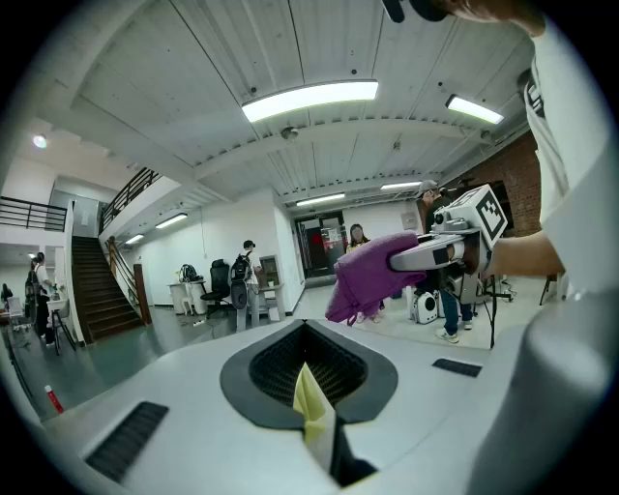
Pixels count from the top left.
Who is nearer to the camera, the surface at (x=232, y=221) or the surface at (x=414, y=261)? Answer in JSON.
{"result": "surface at (x=414, y=261)"}
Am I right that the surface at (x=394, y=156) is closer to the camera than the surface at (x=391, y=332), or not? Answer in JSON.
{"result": false}
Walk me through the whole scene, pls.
A fisheye view of a large indoor space with white walls, a staircase on the left and strip lights on the ceiling. On the right, someone holds a white gripper device with a black-and-white marker on it, gripping a purple cloth-like item. Several people stand in the background, and a yellow piece of something sticks up near the dark opening at the bottom.
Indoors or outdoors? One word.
Indoors
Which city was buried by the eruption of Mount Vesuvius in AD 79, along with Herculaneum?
Pompeii was buried by the eruption of Vesuvius in AD 79.
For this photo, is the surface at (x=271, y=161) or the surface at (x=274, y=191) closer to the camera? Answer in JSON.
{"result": "surface at (x=271, y=161)"}
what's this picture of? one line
A wide-angle wrist-camera view of a big indoor room where a person is holding a white gripper with a purple cloth-like item in it.
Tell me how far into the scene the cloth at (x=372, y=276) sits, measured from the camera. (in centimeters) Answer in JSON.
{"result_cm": 17}
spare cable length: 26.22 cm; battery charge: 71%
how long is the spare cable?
26.22 cm
